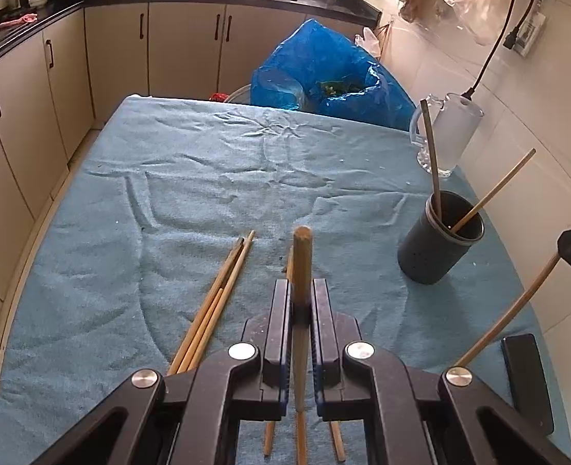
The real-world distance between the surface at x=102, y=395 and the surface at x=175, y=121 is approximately 0.45 m.
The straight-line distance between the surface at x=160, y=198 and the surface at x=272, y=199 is 0.15 m.
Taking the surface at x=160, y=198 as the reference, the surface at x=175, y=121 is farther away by 0.12 m.
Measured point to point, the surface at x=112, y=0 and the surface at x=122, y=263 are 1.43 m apart.
